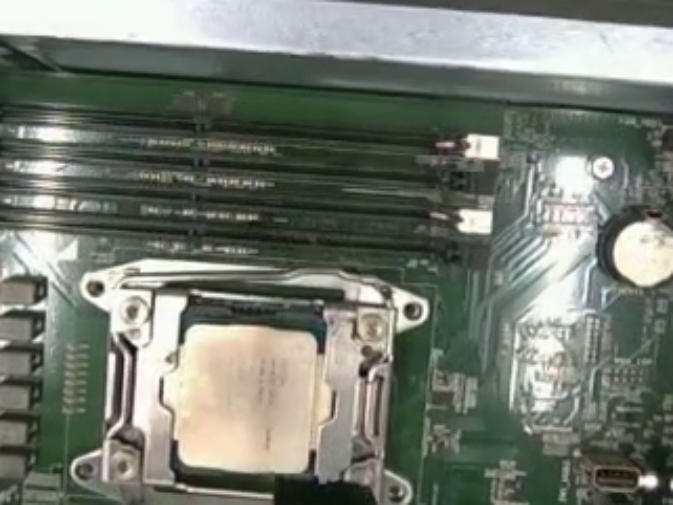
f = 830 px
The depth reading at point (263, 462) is 9.8 inches.
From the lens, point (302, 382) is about 9.8 inches away.
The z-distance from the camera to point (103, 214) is 9.6 inches.
